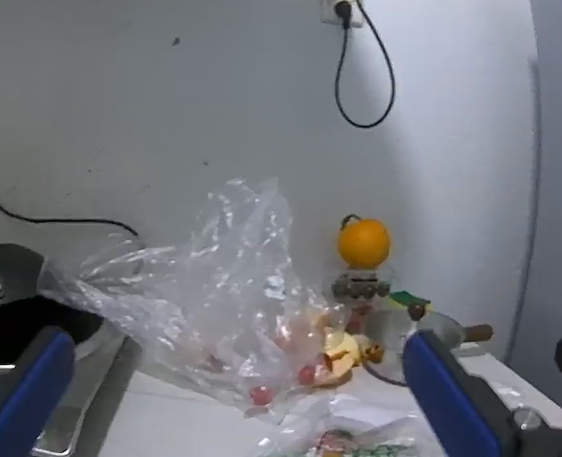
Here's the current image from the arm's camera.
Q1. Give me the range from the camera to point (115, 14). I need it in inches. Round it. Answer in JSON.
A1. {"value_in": 25}

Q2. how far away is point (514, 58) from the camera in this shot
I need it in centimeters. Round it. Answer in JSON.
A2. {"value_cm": 83}

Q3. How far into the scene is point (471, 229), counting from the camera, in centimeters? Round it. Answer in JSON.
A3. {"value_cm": 88}

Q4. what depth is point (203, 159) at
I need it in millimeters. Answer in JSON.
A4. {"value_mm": 727}

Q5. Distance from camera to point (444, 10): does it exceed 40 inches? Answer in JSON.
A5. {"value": false}

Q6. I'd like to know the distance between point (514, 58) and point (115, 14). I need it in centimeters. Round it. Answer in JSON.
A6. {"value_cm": 96}

